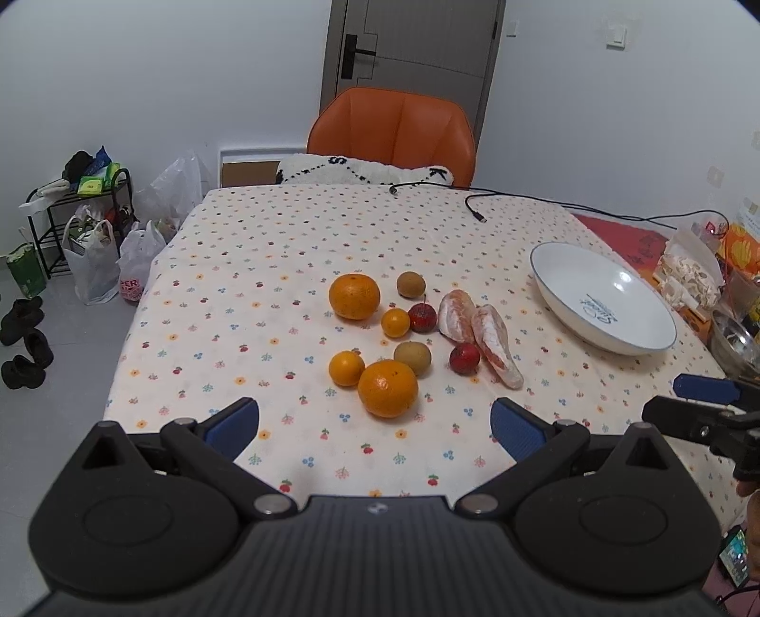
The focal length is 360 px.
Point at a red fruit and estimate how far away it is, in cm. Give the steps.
Location: (465, 356)
Opposite edges: (465, 342), (465, 374)
Size in the image = 374 - 342 = 32 px
Real size ≈ 2.5 cm
Depth = focal length · real size / size in the image = 360 · 2.5 / 32 = 28.1 cm
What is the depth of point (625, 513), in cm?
4.7
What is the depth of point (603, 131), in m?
0.960
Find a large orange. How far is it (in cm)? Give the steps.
Location: (355, 294)
Opposite edges: (328, 296), (380, 296)
Size in the image = 380 - 328 = 52 px
Real size ≈ 4.3 cm
Depth = focal length · real size / size in the image = 360 · 4.3 / 52 = 29.8 cm
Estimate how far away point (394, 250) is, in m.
0.414
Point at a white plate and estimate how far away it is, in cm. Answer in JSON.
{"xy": [603, 301], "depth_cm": 38.8}
